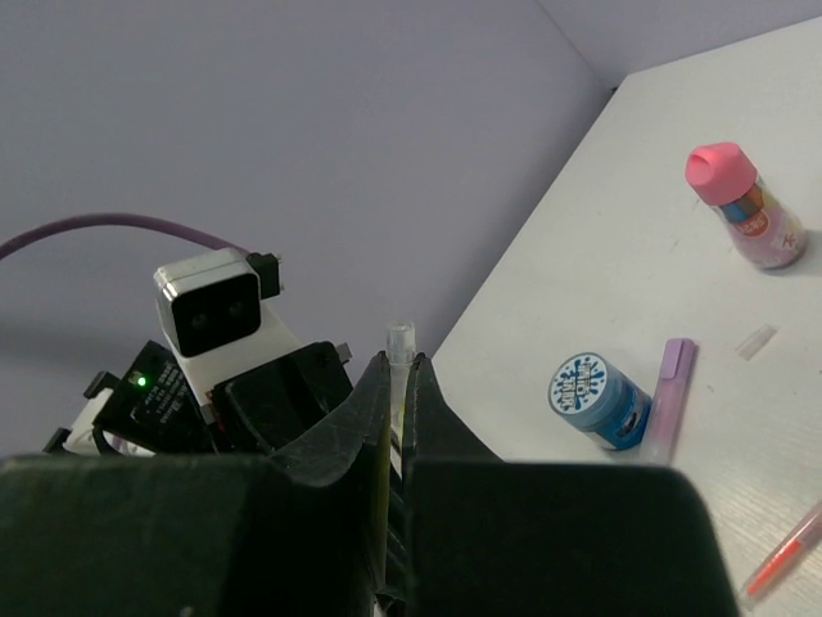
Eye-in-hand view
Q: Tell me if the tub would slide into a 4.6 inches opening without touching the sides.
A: Yes.
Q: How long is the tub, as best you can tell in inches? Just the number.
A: 3.5
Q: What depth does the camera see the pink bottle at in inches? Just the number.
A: 15.5
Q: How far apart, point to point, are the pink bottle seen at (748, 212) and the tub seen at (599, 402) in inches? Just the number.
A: 7.5
